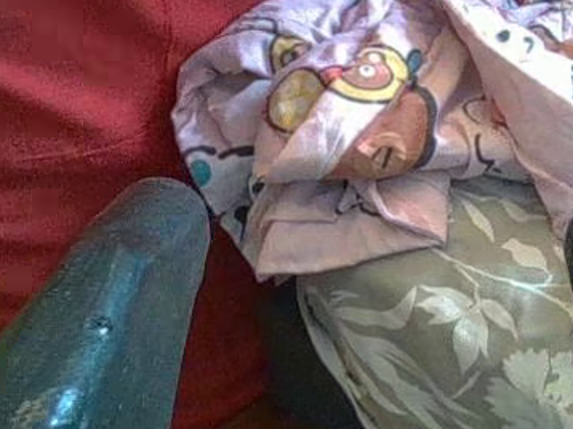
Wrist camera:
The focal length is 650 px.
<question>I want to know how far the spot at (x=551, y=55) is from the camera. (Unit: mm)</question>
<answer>It's roughly 651 millimeters from the lens.</answer>
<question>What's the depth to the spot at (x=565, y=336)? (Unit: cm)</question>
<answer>Estimated at 47.8 centimeters.</answer>
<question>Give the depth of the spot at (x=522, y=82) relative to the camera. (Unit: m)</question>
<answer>Its depth is about 0.530 meters.</answer>
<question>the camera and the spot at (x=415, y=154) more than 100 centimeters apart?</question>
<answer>no</answer>
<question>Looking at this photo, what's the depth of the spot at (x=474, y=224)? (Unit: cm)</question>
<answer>The spot at (x=474, y=224) sits about 56.1 centimeters away.</answer>
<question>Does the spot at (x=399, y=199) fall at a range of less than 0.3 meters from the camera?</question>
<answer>no</answer>
